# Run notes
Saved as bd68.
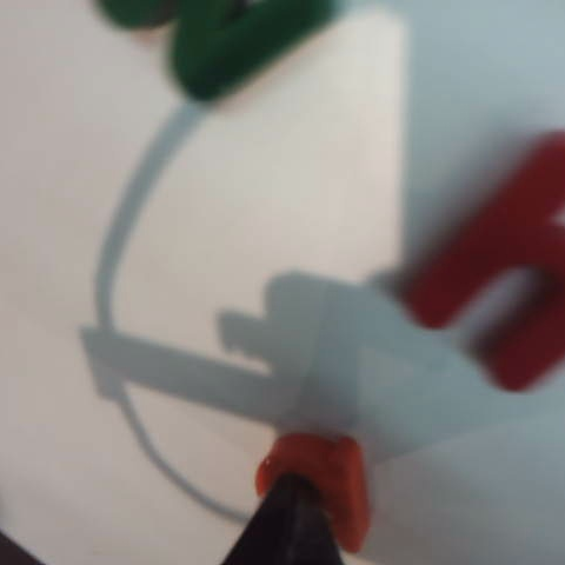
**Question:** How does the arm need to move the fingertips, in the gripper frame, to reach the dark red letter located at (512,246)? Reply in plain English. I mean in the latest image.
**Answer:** 3.0 cm right, 5.1 cm up and 0.4 cm back in the gripper frame.

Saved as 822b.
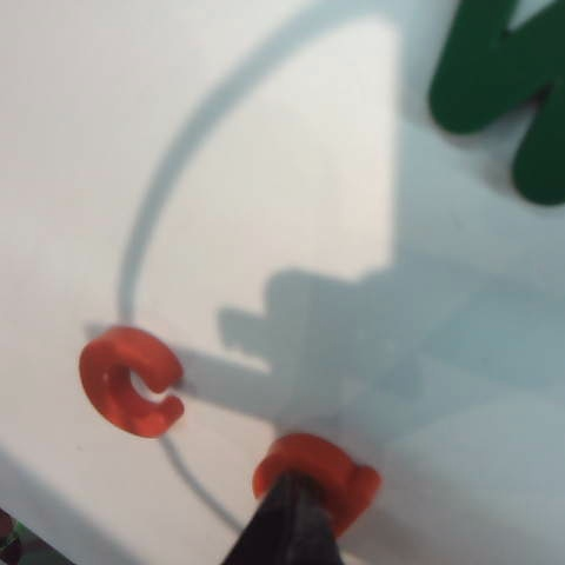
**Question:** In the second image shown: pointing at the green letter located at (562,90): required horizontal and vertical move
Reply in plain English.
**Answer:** It needs 3.3 cm right and 6.9 cm up.

